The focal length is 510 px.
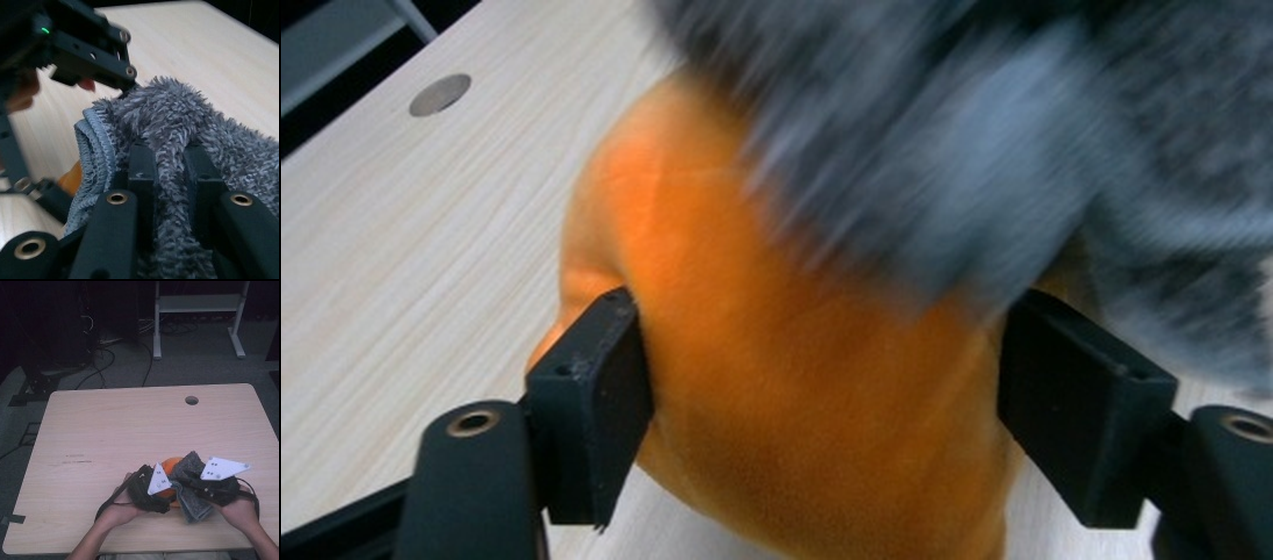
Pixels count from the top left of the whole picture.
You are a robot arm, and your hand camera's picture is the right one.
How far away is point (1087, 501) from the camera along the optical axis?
74 millimetres

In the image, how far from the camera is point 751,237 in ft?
0.263

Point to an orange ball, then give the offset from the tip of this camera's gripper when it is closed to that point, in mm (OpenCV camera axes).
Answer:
(807, 351), offset (-5, 4, -34)

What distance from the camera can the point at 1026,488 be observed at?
0.485 ft

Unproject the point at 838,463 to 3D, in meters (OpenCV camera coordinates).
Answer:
(0.010, 0.030, 0.083)

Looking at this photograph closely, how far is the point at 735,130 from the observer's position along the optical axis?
0.082 metres

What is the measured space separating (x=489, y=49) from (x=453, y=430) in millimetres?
429

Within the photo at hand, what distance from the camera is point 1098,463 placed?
7.2 centimetres

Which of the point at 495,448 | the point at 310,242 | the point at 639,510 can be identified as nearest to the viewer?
the point at 495,448

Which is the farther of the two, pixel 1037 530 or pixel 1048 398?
pixel 1037 530

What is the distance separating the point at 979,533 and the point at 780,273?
0.184 ft

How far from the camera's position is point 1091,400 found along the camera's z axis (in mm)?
73

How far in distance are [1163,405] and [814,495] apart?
5.2 cm

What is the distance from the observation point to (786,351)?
0.263 ft

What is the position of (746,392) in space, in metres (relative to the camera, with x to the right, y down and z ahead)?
(-0.005, 0.018, 0.083)

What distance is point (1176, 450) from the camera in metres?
0.068

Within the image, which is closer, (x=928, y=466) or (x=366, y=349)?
(x=928, y=466)

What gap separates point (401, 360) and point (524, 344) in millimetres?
65
